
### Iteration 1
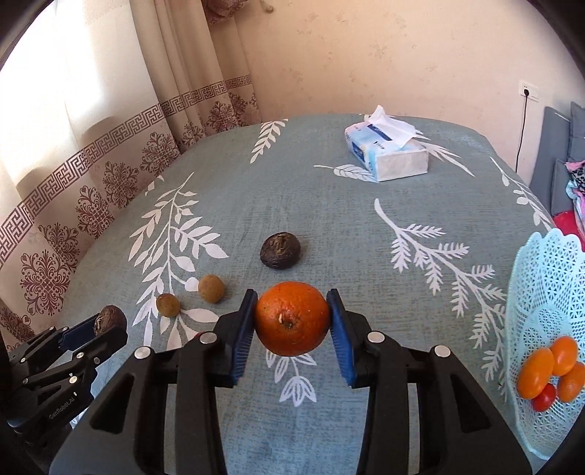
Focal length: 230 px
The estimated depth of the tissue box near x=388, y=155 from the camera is 26 cm.
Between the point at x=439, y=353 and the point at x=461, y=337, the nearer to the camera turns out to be the point at x=439, y=353.
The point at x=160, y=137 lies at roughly 49 cm from the camera.

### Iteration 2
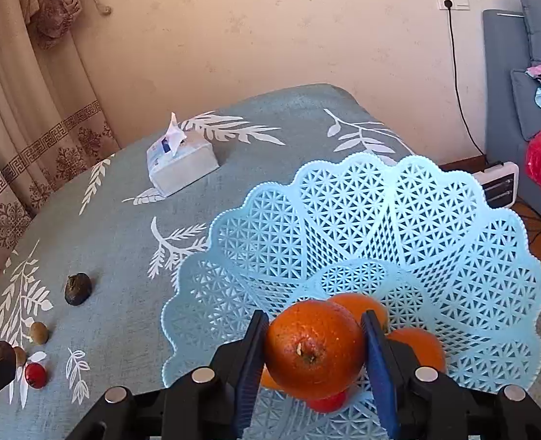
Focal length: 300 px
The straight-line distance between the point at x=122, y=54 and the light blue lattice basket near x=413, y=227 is 124 cm.
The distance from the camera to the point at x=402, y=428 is 5 cm.
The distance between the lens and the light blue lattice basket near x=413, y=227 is 19 cm.

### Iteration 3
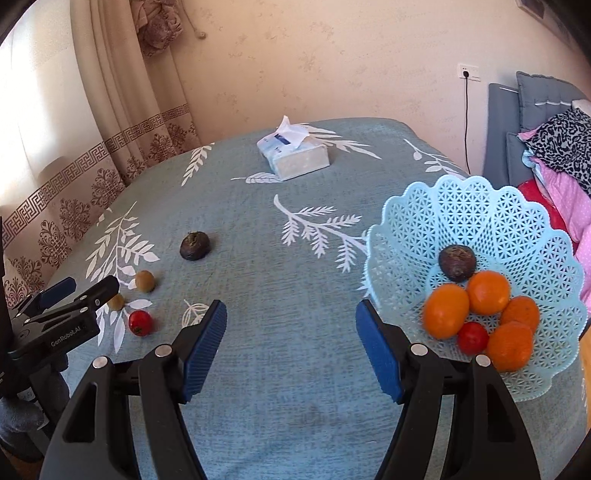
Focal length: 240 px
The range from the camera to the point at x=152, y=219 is 37 cm.

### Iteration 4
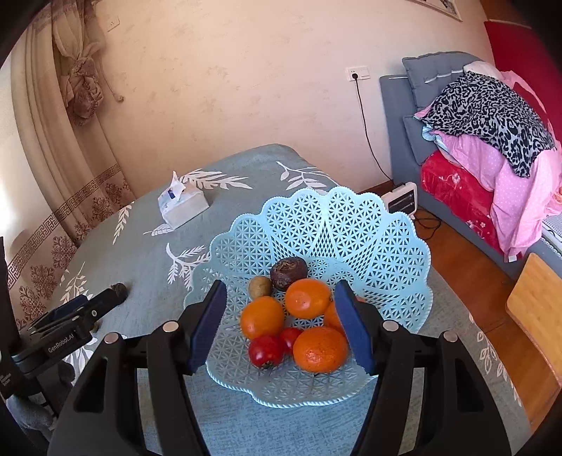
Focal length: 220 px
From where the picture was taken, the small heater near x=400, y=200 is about 113 cm away.
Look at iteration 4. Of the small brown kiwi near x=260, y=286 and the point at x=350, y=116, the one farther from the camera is the point at x=350, y=116.
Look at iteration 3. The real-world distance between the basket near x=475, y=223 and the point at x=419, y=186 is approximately 8 cm.
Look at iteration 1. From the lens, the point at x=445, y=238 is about 20 cm away.
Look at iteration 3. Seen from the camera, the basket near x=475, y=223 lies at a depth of 20 cm.
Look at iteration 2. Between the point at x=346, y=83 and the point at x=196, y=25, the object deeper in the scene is the point at x=346, y=83.
